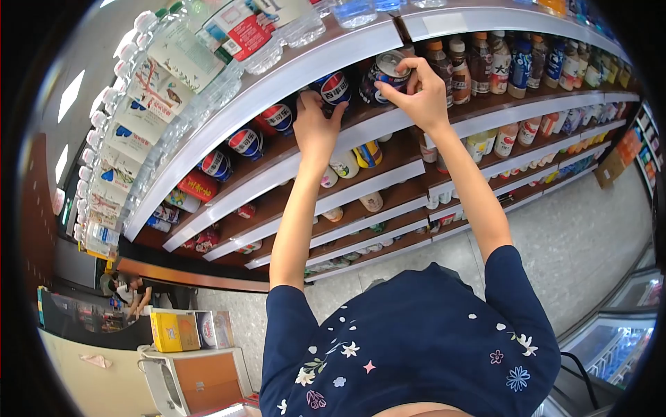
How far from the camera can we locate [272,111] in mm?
339

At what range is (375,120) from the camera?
1.136 ft

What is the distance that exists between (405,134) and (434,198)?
1.459 feet

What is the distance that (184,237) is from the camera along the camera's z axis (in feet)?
1.819

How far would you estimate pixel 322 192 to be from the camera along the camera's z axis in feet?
1.923

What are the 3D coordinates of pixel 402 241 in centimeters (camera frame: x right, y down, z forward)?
(36.1, 11.8, 130.9)

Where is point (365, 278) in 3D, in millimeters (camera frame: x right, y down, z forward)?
(149, 420, 1552)

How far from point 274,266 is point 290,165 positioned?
0.656ft

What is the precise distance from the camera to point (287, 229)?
0.338m

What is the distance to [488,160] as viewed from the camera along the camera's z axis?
2.066ft

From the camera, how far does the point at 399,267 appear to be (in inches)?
58.05

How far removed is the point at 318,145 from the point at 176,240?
2.085 feet

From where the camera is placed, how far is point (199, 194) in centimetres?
42.9

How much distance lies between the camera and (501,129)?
1.611 ft

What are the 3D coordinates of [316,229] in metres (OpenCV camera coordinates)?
(-0.126, 0.031, 0.905)

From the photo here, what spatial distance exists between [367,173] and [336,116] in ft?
0.820
